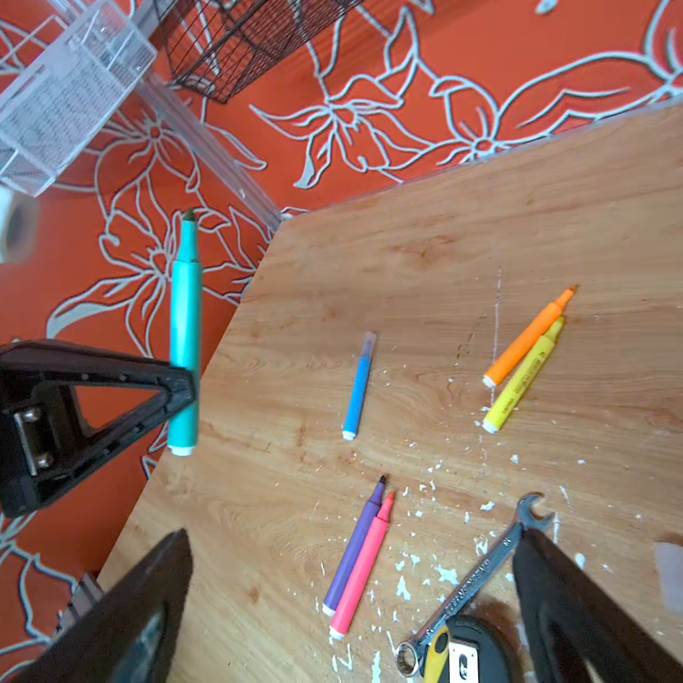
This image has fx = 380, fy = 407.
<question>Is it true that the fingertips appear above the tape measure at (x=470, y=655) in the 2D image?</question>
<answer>yes</answer>
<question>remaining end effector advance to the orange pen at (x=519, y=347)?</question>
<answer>259mm</answer>
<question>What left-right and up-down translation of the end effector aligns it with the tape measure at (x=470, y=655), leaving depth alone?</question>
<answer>right: 79mm and down: 206mm</answer>
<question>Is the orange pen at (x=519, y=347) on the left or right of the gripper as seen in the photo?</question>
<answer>right</answer>
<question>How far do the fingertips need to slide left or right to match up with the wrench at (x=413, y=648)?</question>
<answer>right: 49mm</answer>
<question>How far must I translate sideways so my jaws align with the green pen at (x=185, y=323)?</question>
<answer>left: 85mm</answer>
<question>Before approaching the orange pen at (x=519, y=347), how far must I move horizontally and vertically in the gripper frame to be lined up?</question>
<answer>right: 164mm and down: 92mm</answer>
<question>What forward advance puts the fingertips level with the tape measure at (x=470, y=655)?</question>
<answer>73mm</answer>
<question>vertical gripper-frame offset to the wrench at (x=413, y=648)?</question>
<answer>down: 253mm</answer>
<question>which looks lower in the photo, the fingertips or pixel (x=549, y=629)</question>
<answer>pixel (x=549, y=629)</answer>
